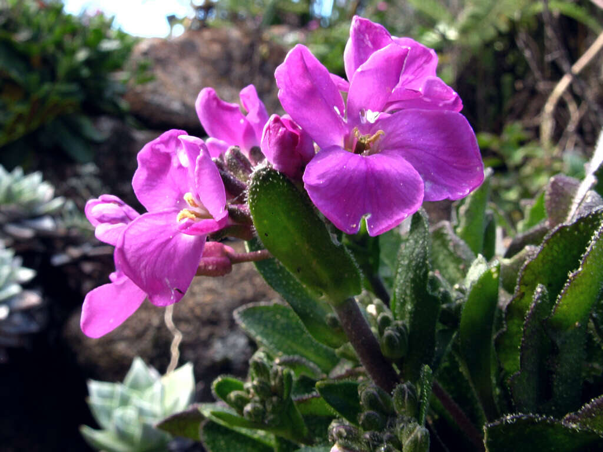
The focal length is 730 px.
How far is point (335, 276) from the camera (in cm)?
8.0
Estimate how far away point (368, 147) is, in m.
0.079
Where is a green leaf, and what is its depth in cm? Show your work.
Location: (417, 299)
Edges: (414, 214), (417, 379)
Size in pixels = sqrt((417 - 414)^2 + (379 - 214)^2) = 165 px
True size: about 2.0 cm
Depth = focal length * true size / size in pixels = 730 * 2.0 / 165 = 8.8 cm
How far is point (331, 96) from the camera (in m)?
0.076
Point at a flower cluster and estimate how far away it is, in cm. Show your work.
Location: (301, 144)
Edges: (84, 300), (452, 89)
Size in pixels = sqrt((452 - 84)^2 + (300 - 89)^2) = 424 px
True size: about 4.4 cm
Depth = focal length * true size / size in pixels = 730 * 4.4 / 424 = 7.6 cm
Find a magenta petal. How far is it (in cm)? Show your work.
Location: (363, 188)
Edges: (303, 178), (421, 198)
Size in pixels = sqrt((421 - 303)^2 + (198 - 178)^2) = 120 px
True size: about 1.2 cm
Depth = focal length * true size / size in pixels = 730 * 1.2 / 120 = 7.3 cm
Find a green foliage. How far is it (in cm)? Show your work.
Location: (300, 237)
Edges: (251, 175), (348, 296)
Size in pixels = sqrt((348 - 251)^2 + (296 - 175)^2) = 155 px
True size: about 1.6 cm
Depth = focal length * true size / size in pixels = 730 * 1.6 / 155 = 7.5 cm
